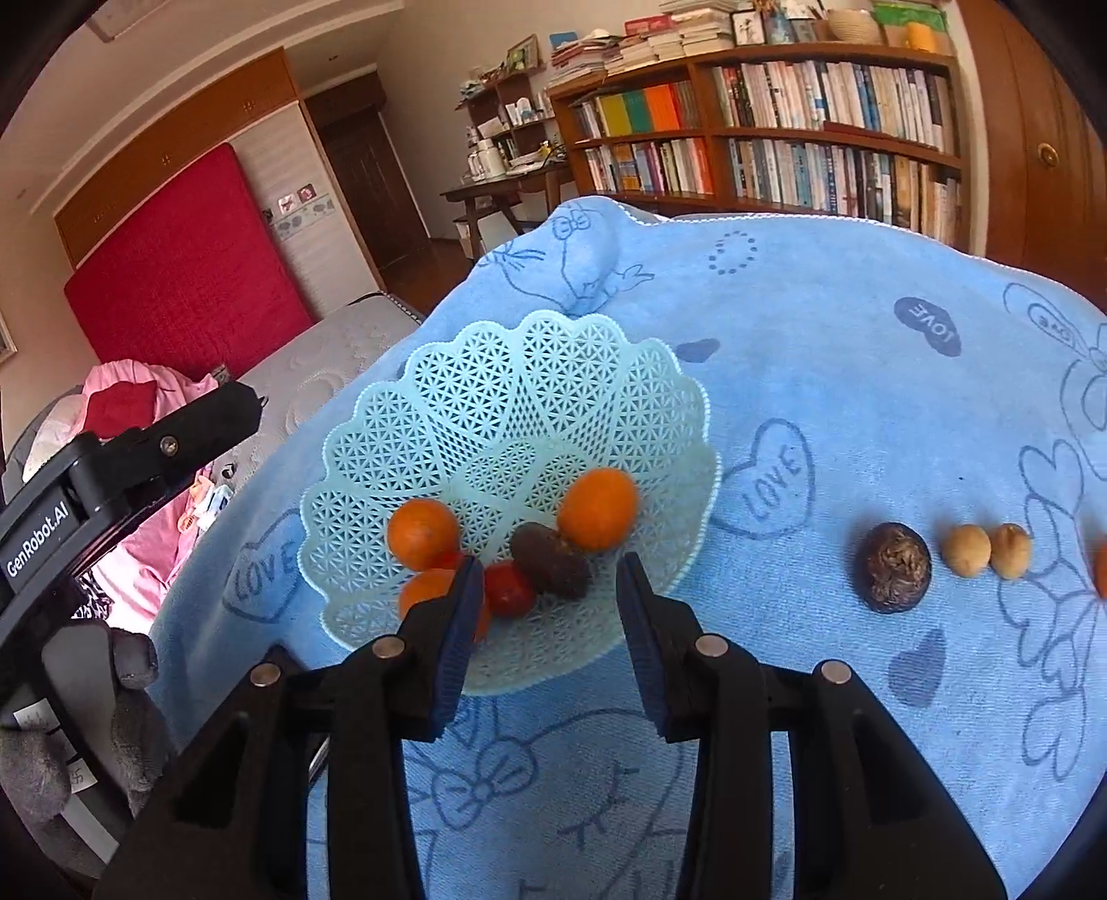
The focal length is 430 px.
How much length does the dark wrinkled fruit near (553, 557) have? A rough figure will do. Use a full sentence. Measured along its longest side, the dark wrinkled fruit near (553, 557) is about 4 centimeters.
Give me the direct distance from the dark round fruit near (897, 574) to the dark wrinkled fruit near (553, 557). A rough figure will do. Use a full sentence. A string stretched from the dark round fruit near (897, 574) to the dark wrinkled fruit near (553, 557) would measure 15 centimeters.
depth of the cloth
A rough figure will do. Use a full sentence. The estimated depth of the cloth from the camera is 25 centimeters.
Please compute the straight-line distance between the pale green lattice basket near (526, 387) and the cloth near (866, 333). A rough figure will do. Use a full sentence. From the pale green lattice basket to the cloth it is 26 centimeters.
